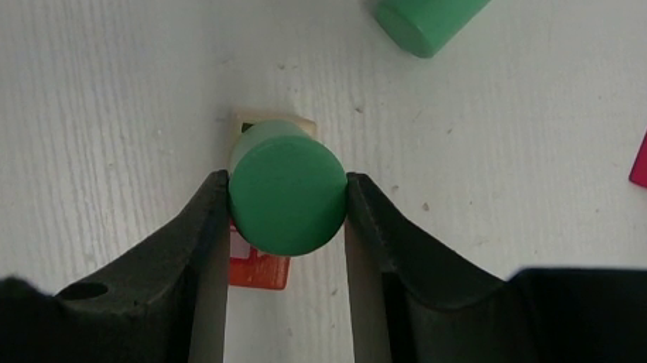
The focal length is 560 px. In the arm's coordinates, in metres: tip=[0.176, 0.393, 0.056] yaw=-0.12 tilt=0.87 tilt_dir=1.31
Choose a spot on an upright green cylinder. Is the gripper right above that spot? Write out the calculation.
Upright green cylinder: pixel (287, 188)
Spot straight below the gripper: (292, 171)
Error right in the picture ≈ -0.004 m
Error up in the picture ≈ -0.001 m
Picture right, in the arm's axes = (cos(yaw), sin(yaw)) = (cos(-0.12), sin(-0.12)) = (0.993, -0.120)
Picture up, in the arm's axes = (-sin(yaw), cos(yaw)) = (0.120, 0.993)
Move = error right × picture right + error up × picture up = -0.004 × (0.993, -0.120) + (-0.001) × (0.120, 0.993) = (-0.004, -0.001) m
Goal = tip + move = (0.176, 0.393) + (-0.004, -0.001) = (0.172, 0.392) m
Distance to move = √((-0.004)² + (-0.001)²) = 0.004 m
Lined up (within 0.02 m)? 0.004 < 0.02, so yes
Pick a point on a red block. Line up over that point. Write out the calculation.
Red block: pixel (259, 270)
Spot straight below the gripper: (292, 171)
Error right in the picture ≈ -0.005 m
Error up in the picture ≈ -0.040 m
Picture right, in the arm's axes = (cos(yaw), sin(yaw)) = (cos(-0.12), sin(-0.12)) = (0.993, -0.120)
Picture up, in the arm's axes = (-sin(yaw), cos(yaw)) = (0.120, 0.993)
Move = error right × picture right + error up × picture up = -0.005 × (0.993, -0.120) + (-0.040) × (0.120, 0.993) = (-0.010, -0.039) m
Goal = tip + move = (0.176, 0.393) + (-0.010, -0.039) = (0.166, 0.354) m
Distance to move = √((-0.010)² + (-0.039)²) = 0.040 m
Already lined up (within 0.02 m)? 0.040 ≥ 0.02, so no
